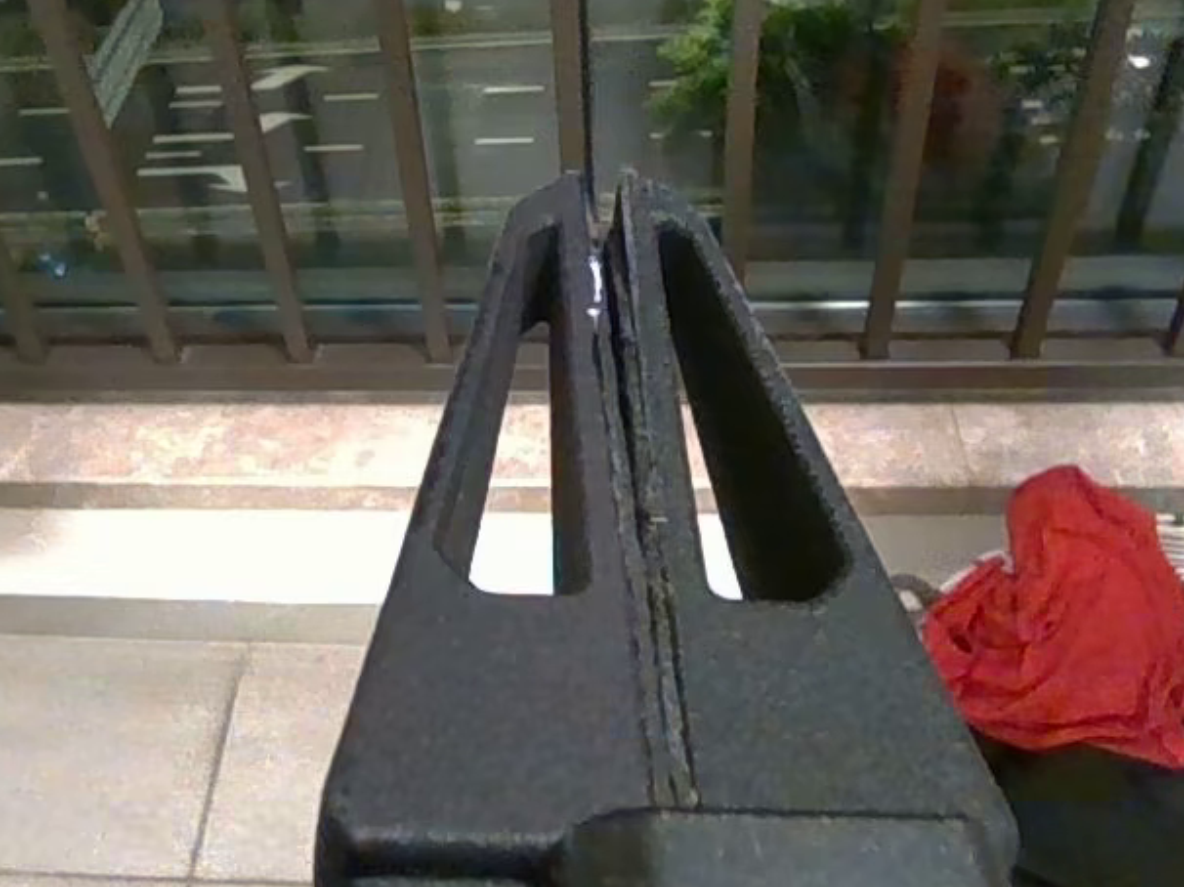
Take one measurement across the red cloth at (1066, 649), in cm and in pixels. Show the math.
Actual size ≈ 17.9 cm
Edge pixels: (1054, 752), (1089, 474)
Apparent size = √((1089 - 1054)² + (752 - 474)²) = 280 px
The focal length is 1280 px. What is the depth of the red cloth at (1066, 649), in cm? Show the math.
Depth = focal length × actual size / apparent size = 1280 × 17.9 / 280 = 81.8 cm
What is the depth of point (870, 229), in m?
1.032
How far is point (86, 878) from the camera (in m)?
1.031
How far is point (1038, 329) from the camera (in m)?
1.032
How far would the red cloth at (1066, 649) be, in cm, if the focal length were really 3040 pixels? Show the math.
Depth = focal length × actual size / apparent size = 3040 × 17.9 / 280 = 194.3 cm
